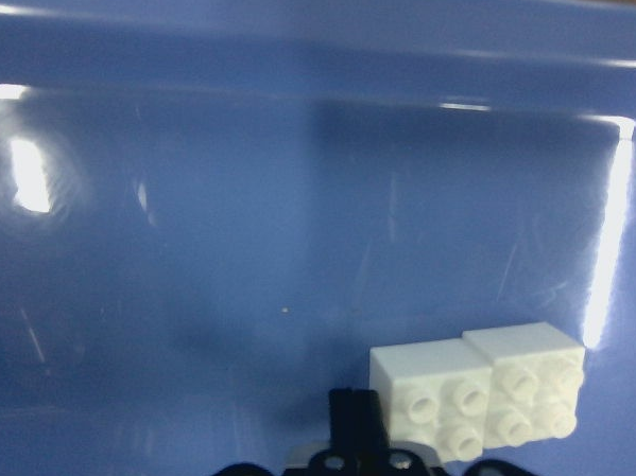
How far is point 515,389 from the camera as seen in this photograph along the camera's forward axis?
0.145m

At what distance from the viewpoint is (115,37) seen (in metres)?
0.097

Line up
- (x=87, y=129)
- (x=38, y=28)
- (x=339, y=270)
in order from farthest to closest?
(x=339, y=270), (x=87, y=129), (x=38, y=28)

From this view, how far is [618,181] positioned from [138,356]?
158 millimetres

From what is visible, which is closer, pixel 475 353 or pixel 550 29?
pixel 550 29

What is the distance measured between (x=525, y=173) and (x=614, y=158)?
0.105 feet

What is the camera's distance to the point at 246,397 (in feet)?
0.493

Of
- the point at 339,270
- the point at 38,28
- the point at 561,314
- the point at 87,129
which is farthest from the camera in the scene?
the point at 561,314

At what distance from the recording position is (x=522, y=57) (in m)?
0.113

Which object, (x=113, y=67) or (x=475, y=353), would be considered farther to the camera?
(x=475, y=353)

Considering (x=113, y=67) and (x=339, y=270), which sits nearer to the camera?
(x=113, y=67)

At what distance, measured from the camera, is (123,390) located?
140 millimetres

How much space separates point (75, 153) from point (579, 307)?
0.539ft

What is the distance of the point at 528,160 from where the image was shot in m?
0.149

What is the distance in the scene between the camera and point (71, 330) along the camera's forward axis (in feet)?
0.433

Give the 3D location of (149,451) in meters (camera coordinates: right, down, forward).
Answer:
(-0.051, 0.065, 0.148)

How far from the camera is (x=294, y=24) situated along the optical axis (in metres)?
0.098

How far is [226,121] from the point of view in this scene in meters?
0.126

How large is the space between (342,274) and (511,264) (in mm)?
57

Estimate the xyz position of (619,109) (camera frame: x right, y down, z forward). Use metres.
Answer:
(0.091, -0.039, 0.149)

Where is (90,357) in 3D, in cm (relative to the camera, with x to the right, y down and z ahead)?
(-6.3, 3.3, 13.5)

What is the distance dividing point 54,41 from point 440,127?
0.097 meters

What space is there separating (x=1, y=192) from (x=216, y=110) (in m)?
0.056
